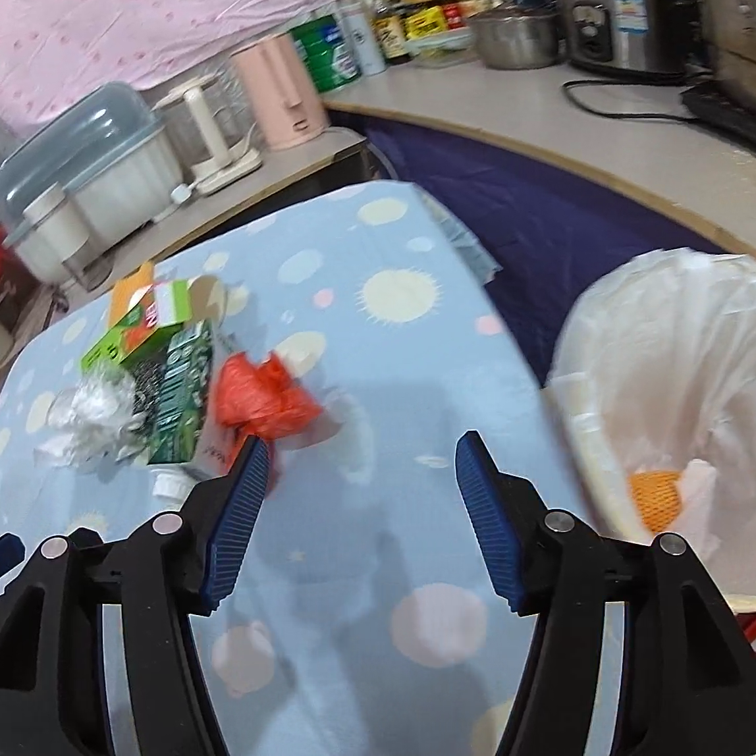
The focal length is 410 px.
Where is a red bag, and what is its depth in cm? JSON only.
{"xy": [261, 397], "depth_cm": 24.6}
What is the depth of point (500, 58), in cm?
59.5
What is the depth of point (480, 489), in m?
0.09
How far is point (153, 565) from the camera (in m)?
0.06
